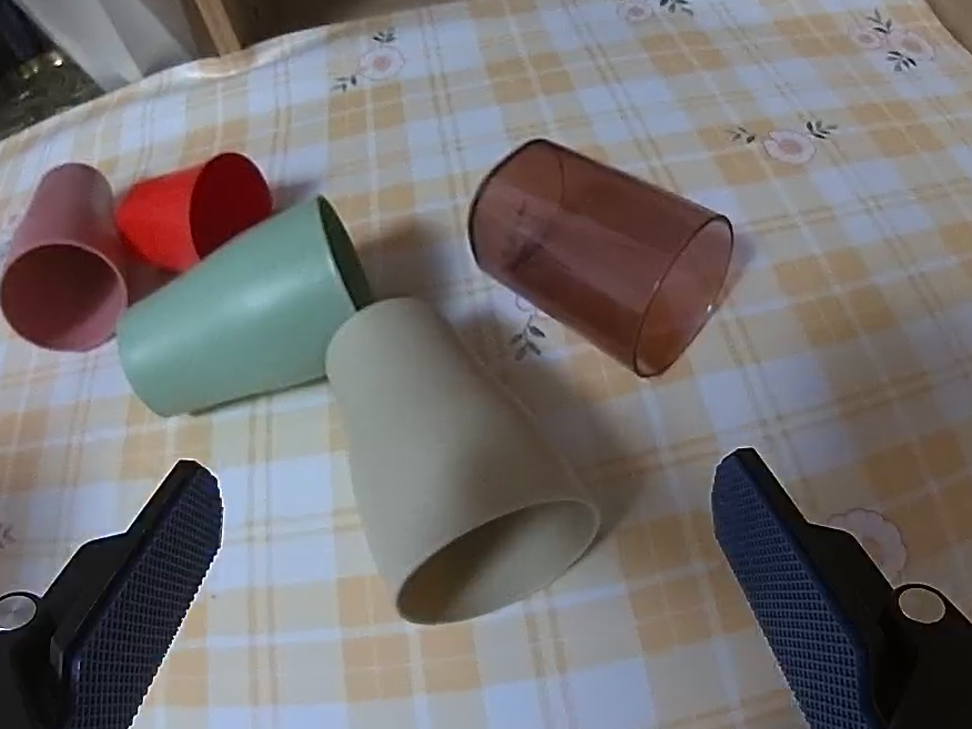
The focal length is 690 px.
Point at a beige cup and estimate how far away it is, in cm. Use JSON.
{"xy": [474, 516], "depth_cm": 18.0}
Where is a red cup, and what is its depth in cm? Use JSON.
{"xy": [179, 216], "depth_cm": 30.7}
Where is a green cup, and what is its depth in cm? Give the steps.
Pixel: (252, 321)
Endpoints: (210, 254), (280, 389)
Span in pixels = √((280 - 210)² + (389 - 254)²) = 152 px
Actual span ≈ 6.3 cm
Distance from the camera = focal length · actual span / span in pixels = 690 · 6.3 / 152 = 28.6 cm
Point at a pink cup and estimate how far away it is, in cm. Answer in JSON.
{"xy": [61, 291], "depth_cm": 34.3}
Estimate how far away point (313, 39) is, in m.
0.48
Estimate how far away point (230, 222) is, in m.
0.33
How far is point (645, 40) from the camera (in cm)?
43.3
